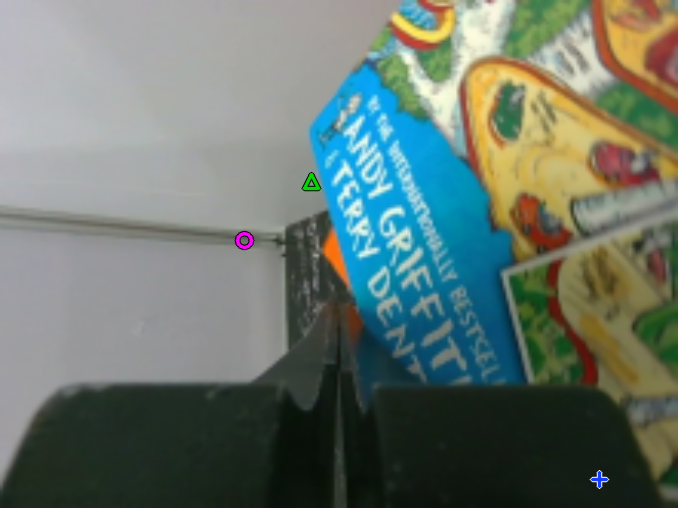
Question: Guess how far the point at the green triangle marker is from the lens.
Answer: 61.9 cm

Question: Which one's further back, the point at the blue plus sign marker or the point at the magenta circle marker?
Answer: the point at the magenta circle marker

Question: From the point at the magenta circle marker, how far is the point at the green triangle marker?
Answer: 36.2 cm

